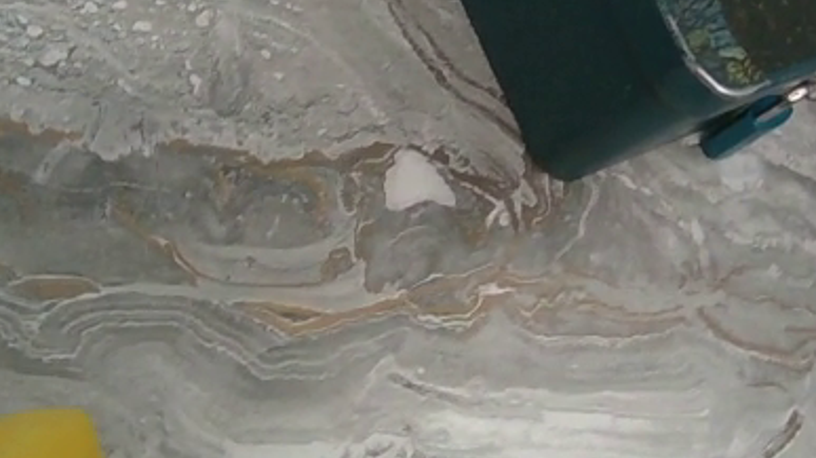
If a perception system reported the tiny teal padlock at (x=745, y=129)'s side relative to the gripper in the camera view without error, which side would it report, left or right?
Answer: Right.
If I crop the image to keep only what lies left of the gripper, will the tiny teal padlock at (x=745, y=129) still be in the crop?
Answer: No.
